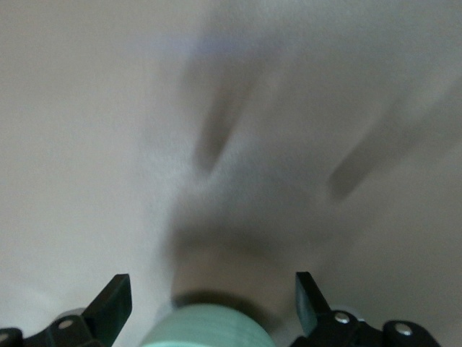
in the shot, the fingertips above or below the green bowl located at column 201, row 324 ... above
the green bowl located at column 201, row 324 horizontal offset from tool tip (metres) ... 0.013 to the left
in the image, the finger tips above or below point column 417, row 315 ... above
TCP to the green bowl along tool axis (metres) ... 0.038
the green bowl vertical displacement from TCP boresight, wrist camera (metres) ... 0.058 down
